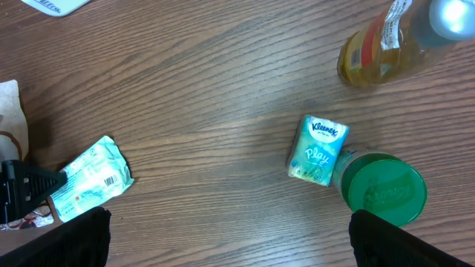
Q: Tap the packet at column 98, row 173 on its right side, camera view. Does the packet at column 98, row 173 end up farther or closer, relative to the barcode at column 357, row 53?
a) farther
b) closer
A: a
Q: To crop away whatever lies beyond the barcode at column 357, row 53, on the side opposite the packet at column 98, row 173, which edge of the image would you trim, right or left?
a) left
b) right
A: b
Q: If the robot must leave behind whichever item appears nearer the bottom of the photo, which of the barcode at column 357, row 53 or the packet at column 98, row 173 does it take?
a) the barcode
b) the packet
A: a
